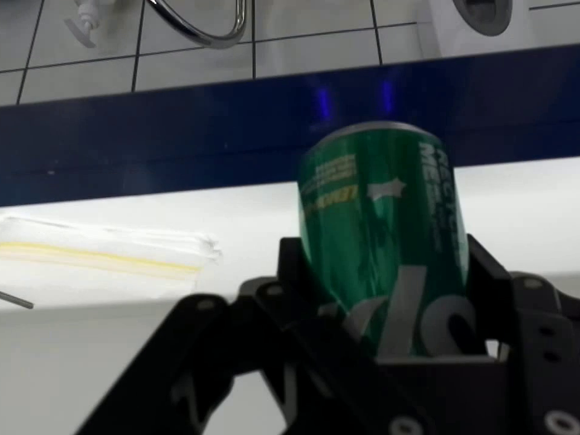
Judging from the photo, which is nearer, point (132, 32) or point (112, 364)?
point (112, 364)

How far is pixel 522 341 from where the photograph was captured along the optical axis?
90 mm

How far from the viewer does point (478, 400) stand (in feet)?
0.276

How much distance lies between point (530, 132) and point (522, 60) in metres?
0.049

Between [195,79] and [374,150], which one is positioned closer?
[374,150]

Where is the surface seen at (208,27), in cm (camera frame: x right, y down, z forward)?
(-14.1, -33.0, 76.2)

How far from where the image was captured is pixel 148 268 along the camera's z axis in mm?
367

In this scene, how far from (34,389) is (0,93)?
0.514m

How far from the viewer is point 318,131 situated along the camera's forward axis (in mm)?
252

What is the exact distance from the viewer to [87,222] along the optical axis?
0.919 feet

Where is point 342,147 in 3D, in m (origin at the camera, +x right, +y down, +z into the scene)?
(0.017, -0.023, 0.145)

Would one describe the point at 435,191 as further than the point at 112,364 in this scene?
No

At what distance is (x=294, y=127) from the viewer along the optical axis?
10.05 inches

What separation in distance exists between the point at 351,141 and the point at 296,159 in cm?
10.4

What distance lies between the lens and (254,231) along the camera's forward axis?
30.5cm

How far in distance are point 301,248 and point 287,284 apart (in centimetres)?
2.9

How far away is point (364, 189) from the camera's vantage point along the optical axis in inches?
5.38

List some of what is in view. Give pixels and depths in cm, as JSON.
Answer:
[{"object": "white bottom shelf", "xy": [568, 211], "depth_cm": 29.2}, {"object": "can", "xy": [382, 205], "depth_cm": 13.3}]
